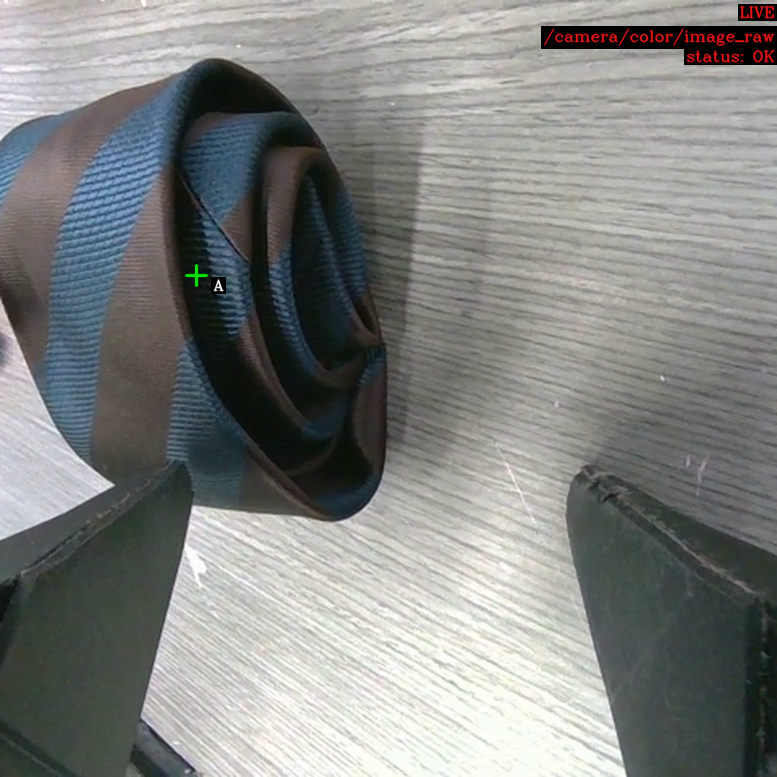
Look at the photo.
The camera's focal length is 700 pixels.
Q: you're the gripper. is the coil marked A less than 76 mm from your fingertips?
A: Yes
